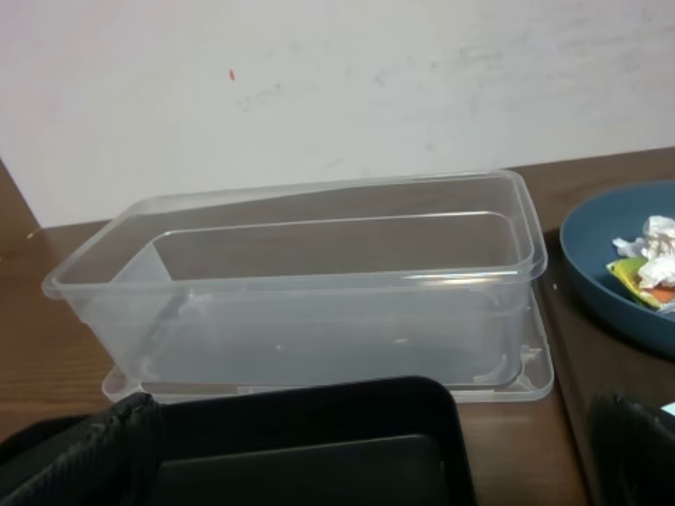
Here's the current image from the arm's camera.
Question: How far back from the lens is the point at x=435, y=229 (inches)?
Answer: 14.3 inches

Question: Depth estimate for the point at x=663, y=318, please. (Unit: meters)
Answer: 0.255 meters

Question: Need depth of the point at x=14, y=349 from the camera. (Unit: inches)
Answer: 17.7 inches

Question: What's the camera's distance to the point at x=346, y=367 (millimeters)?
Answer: 303 millimeters

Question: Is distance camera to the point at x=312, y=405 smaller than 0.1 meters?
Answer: nope

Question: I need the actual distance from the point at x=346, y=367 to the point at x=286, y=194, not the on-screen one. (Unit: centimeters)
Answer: 15.3 centimeters

